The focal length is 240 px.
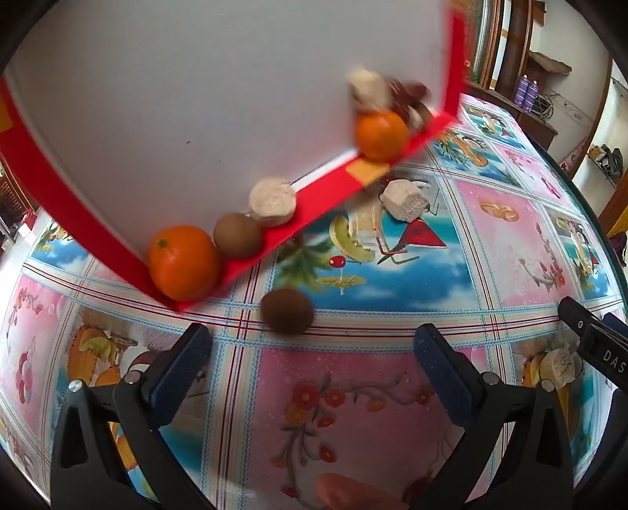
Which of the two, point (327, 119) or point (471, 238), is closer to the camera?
point (327, 119)

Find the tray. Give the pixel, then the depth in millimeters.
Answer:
(225,150), 98 millimeters

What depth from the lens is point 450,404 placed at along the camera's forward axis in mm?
64

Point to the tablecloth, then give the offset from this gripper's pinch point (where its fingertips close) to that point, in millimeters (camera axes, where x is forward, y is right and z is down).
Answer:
[353,412], offset (-40, 19, 34)

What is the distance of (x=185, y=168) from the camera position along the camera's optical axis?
0.301ft

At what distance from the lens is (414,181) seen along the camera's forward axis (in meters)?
0.18

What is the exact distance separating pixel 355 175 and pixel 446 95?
13.0 cm

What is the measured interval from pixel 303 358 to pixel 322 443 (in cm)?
4.2

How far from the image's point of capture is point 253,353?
107 millimetres

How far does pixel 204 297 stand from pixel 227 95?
10.3 cm

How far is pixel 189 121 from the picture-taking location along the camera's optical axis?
0.258 feet

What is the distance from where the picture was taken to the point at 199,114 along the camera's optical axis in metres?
0.08

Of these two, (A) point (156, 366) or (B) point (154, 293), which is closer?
(A) point (156, 366)

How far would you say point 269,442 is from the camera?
82 millimetres

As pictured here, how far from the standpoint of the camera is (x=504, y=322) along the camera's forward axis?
0.365ft

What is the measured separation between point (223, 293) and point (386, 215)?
116 mm

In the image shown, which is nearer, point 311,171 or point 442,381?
point 442,381

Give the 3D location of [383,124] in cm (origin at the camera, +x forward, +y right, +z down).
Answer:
(11.6, 4.0, -7.5)

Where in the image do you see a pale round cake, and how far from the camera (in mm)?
(273, 202), 115 mm

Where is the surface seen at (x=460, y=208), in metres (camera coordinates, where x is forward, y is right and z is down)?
(0.167, 0.122, -0.041)

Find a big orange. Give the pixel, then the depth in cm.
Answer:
[183, 261], 9.5 cm
